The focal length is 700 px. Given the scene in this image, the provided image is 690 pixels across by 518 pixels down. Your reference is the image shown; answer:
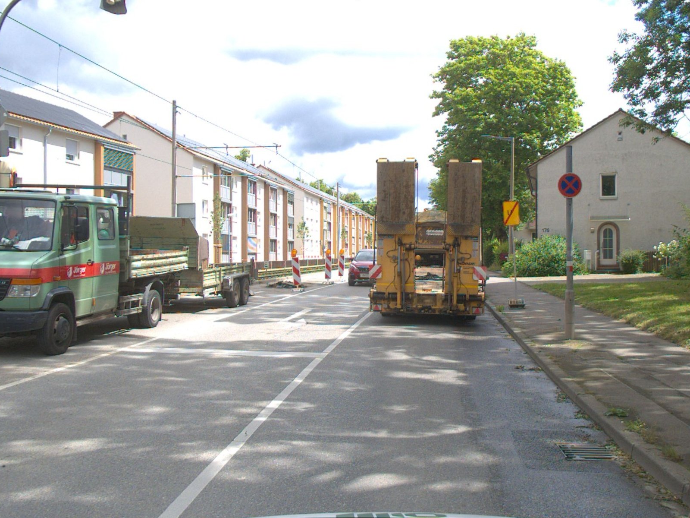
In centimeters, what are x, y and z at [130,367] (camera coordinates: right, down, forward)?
(-287, 138, 935)

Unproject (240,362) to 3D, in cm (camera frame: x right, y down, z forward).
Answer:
(-149, 141, 996)

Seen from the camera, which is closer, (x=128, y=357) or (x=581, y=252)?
(x=128, y=357)

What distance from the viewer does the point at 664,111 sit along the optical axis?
21094 mm

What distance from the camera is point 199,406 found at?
721 cm

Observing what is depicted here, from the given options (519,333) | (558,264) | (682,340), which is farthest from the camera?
(558,264)

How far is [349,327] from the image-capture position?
14.5 metres

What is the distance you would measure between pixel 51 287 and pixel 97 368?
161 centimetres

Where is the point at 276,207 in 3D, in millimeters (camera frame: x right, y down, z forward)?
(-7398, -5327, 75320)

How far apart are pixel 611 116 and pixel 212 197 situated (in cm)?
3271

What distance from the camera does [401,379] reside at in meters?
8.79

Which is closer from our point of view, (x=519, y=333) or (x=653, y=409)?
(x=653, y=409)

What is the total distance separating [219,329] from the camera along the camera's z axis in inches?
548

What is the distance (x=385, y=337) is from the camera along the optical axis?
12957 mm

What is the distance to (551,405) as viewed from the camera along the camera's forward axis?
733cm

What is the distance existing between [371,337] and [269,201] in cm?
6070

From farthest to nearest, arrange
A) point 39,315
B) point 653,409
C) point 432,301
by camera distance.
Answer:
point 432,301 > point 39,315 > point 653,409

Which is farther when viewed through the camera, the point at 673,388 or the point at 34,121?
the point at 34,121

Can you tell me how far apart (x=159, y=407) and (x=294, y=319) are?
30.3 feet

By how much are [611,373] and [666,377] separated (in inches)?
26.6

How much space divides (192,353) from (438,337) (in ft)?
15.5

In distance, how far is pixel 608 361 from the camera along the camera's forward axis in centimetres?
936

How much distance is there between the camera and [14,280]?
9.69 metres
